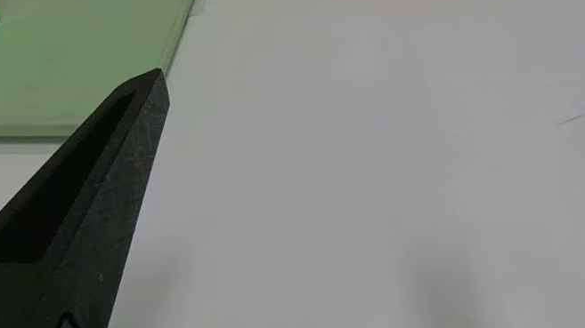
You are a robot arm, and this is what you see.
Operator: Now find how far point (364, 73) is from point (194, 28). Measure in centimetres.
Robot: The straight-line distance between point (194, 28) and point (364, 73) is 10.5 cm.
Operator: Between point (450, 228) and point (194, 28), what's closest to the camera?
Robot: In the comparison between point (450, 228) and point (194, 28), the closer to the camera is point (450, 228).
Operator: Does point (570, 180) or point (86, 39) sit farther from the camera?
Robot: As for point (570, 180) and point (86, 39), the farther away is point (86, 39).
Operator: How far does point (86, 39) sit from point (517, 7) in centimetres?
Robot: The actual distance between point (517, 7) and point (86, 39) is close to 24.7 cm.
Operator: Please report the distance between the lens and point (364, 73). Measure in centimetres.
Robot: In this image, the depth of point (364, 73) is roughly 29.2 cm.
